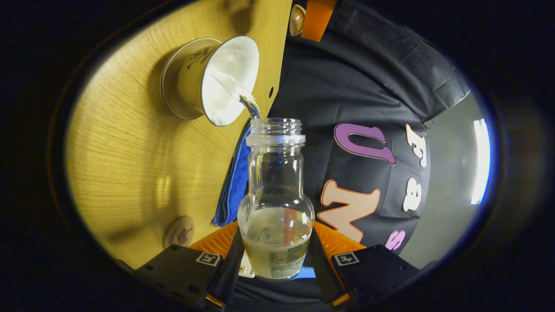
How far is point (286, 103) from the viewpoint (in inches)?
27.29

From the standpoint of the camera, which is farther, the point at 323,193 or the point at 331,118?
the point at 331,118

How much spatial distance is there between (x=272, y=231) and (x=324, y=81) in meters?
0.902

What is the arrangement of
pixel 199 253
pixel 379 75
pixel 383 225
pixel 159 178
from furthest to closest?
1. pixel 379 75
2. pixel 383 225
3. pixel 159 178
4. pixel 199 253

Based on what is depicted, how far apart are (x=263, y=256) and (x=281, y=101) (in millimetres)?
738

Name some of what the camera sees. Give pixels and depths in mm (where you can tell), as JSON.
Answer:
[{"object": "round coaster", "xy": [178, 231]}, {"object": "bottle", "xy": [275, 203], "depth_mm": 92}, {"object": "teacup", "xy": [216, 78]}]

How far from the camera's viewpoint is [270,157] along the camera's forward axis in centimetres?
9.1

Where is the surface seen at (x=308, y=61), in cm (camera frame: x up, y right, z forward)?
(64.4, 18.3, 64.6)

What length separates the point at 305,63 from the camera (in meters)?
0.661

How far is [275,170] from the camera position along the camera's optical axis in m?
0.093

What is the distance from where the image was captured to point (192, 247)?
0.069m

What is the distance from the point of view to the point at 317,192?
1.764 ft

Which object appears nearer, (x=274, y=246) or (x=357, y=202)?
(x=274, y=246)

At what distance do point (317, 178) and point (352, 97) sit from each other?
62.3 centimetres

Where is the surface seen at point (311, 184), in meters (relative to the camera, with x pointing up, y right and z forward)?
(-0.131, 0.138, 0.549)

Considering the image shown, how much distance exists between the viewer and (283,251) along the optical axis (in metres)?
0.085

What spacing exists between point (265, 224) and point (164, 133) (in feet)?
0.498

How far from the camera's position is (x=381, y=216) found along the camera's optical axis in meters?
0.496
